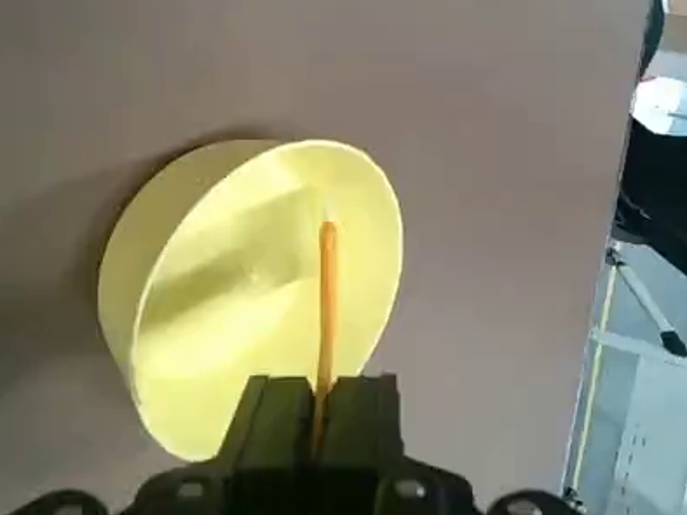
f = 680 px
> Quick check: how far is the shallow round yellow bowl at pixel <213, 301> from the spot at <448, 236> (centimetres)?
16.1 cm
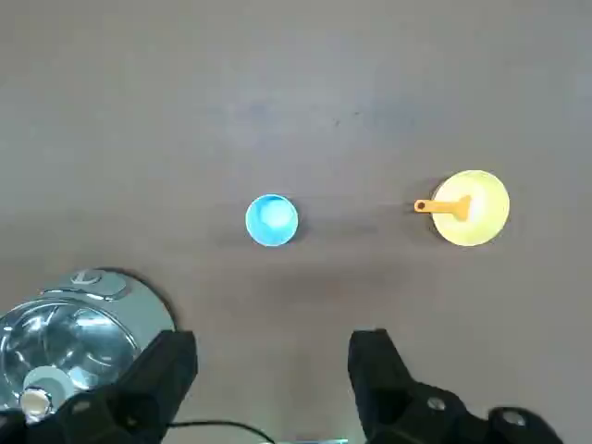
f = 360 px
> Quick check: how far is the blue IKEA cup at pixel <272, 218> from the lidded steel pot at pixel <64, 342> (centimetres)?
37.5 cm
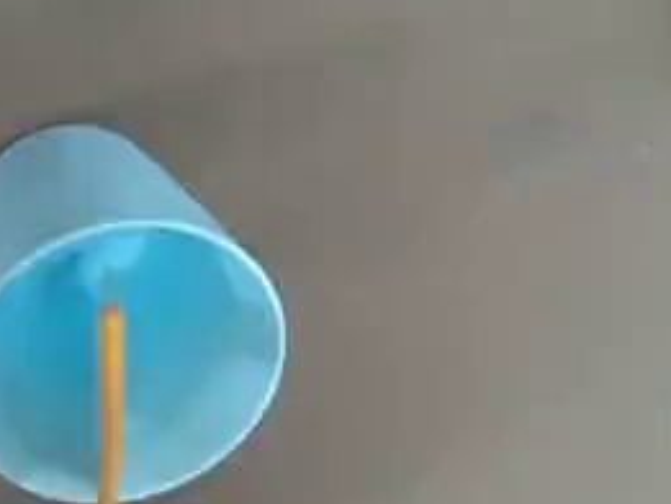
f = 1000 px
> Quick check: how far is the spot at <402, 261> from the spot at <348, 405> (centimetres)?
5.5 cm
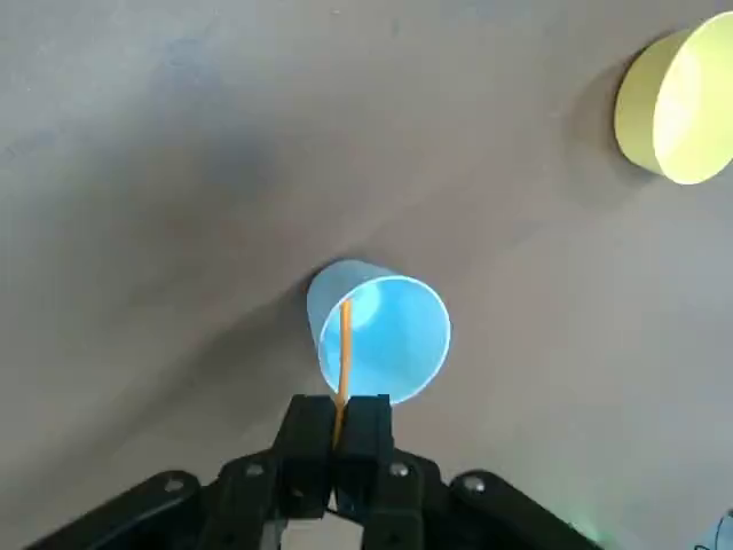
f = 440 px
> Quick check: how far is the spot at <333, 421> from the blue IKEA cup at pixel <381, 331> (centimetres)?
18.3 cm
